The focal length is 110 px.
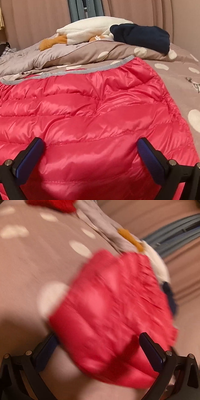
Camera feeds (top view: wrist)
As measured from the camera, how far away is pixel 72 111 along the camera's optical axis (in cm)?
15.1

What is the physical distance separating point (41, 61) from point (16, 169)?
1.797 feet

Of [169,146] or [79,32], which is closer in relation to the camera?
[169,146]

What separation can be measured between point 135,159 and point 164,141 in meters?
0.04

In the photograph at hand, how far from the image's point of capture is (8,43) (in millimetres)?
952

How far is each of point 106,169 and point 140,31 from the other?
22.33 inches

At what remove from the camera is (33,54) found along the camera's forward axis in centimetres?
65.3

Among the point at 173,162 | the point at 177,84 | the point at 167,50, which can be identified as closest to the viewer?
the point at 173,162

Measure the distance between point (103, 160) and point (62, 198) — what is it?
0.06m

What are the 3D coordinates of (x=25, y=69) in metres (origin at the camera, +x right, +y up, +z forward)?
(-0.422, 0.185, 0.526)

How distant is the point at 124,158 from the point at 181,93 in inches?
10.62

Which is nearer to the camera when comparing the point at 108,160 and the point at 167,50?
the point at 108,160

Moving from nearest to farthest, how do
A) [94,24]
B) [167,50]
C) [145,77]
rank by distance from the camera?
[145,77]
[167,50]
[94,24]

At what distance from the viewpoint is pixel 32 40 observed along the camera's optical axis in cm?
108.8

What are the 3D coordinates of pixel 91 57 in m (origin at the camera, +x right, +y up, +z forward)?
(-0.032, 0.177, 0.451)

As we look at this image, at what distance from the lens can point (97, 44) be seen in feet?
1.47

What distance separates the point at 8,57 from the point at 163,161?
3.760 ft

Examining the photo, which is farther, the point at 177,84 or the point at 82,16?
the point at 82,16

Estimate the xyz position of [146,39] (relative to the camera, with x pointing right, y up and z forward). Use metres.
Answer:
(0.221, 0.282, 0.440)

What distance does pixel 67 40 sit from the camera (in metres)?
0.59

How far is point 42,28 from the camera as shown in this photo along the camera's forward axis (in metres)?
1.01

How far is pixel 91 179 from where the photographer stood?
0.301ft

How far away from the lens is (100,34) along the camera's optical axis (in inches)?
22.96
